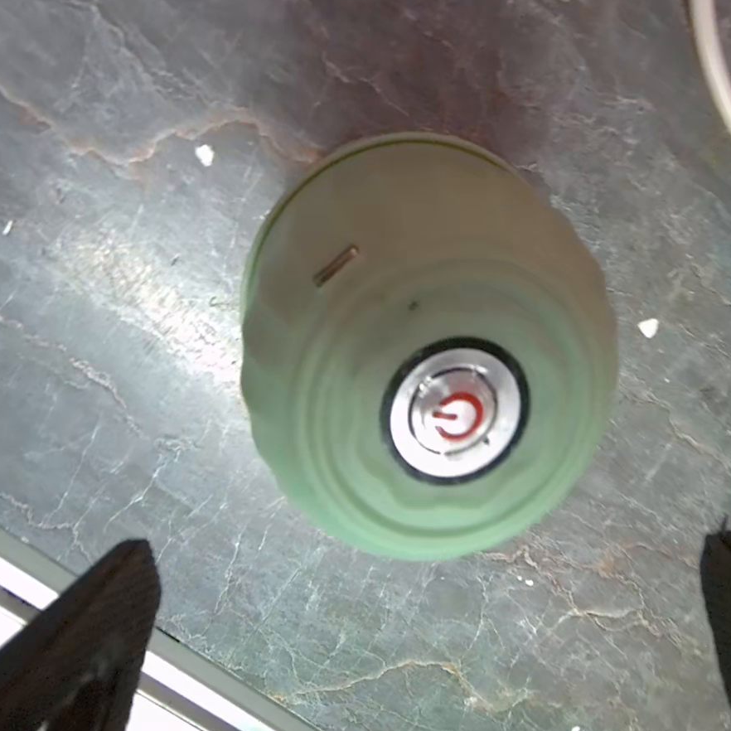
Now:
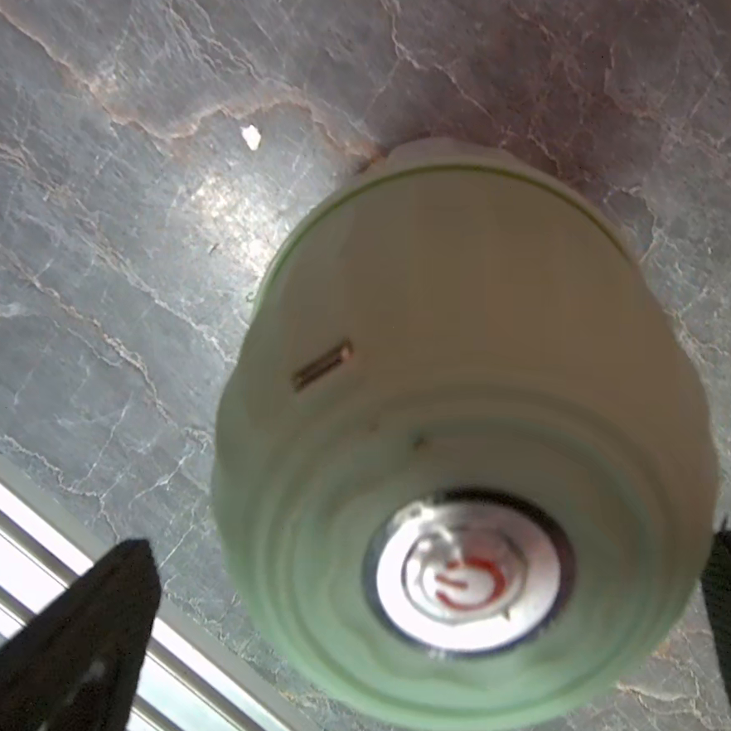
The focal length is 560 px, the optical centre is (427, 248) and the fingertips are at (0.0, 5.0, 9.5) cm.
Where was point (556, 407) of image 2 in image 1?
[503, 268]
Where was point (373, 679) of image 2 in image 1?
[395, 514]
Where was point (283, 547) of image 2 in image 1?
[319, 414]
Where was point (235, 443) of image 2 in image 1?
[272, 338]
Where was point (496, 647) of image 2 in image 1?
[482, 468]
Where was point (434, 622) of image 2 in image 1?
[436, 455]
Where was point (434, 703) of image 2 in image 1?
[442, 526]
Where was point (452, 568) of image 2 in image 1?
[444, 404]
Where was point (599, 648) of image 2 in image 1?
[554, 453]
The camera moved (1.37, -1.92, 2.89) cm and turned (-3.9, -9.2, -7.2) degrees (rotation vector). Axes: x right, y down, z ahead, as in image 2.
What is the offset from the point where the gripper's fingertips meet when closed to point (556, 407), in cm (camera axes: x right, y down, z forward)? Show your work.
Match in image 1: (503, 268)
Lens distortion: small
With the camera's turn undone = (503, 268) rotated by (3.9, 9.2, 7.2) degrees = (596, 245)
Disparity in y = 245 − 407 = -162 px
Pixels from centre = 245 − 248 = -3 px
Depth = (focal length × move down − pixels from centre × move ahead) / disparity = (560 × (-1.92) − (-3) × 2.89) / (-162) = (-1075.2 − (-8.67)) / (-162) = -1066.53 / (-162) = 6.6 cm
Right of the camera = (x − centre x) × depth / focal length = (556 − 427) × 6.6 / 560 = 1.5 cm
Down from the camera = (y − centre y) × depth / focal length = (407 − 248) × 6.6 / 560 = 1.9 cm
Offset = (right, down, depth) − fingertips = (1.5, 1.9, 6.6) − (0.0, 5.0, 9.5) = (1.5, -3.1, -2.9) cm
If I closed now, would that point be between the fingertips? no
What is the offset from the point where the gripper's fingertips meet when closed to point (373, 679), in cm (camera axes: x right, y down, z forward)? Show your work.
Match in image 1: (395, 514)
Lens distortion: small
With the camera's turn undone = (395, 514) rotated by (3.9, 9.2, 7.2) degrees = (455, 468)
Disparity in y = 468 − 679 = -211 px
Pixels from centre = 468 − 248 = 220 px
Depth = (focal length × move down − pixels from centre × move ahead) / disparity = (560 × (-1.92) − 220 × 2.89) / (-211) = (-1075.2 − 635.8) / (-211) = -1711 / (-211) = 8.1 cm
Right of the camera ≈ -0.8 cm
Down from the camera ≈ 5.9 cm
Offset = (right, down, depth) − fingertips = (-0.8, 5.9, 8.1) − (0.0, 5.0, 9.5) = (-0.8, 0.9, -1.4) cm
If I closed now, would that point be between the fingertips? yes
